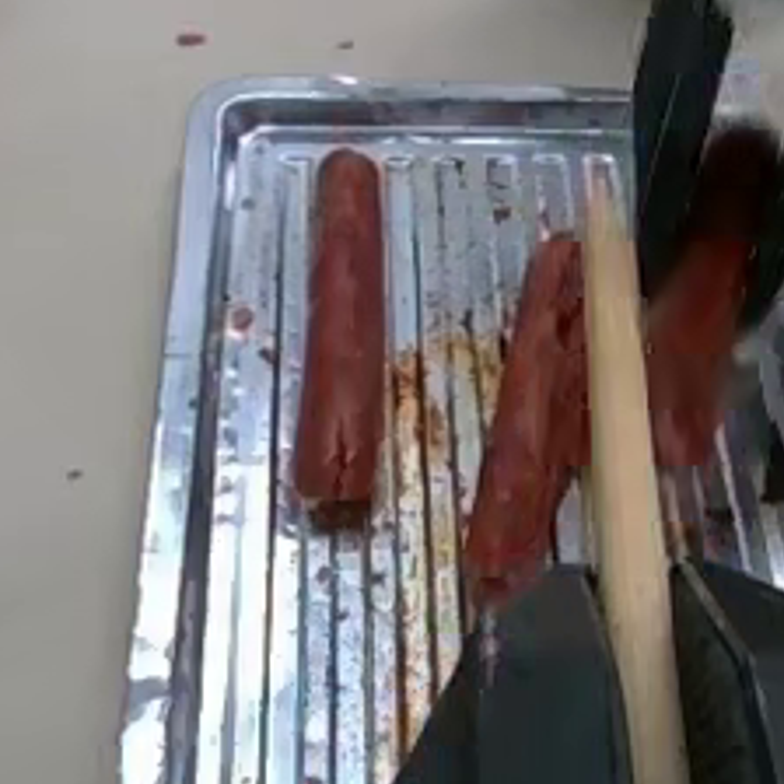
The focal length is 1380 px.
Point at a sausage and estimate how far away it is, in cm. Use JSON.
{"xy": [344, 348], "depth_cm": 28.9}
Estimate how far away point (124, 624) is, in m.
0.267
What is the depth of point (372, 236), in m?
0.310
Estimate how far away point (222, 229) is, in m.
0.322
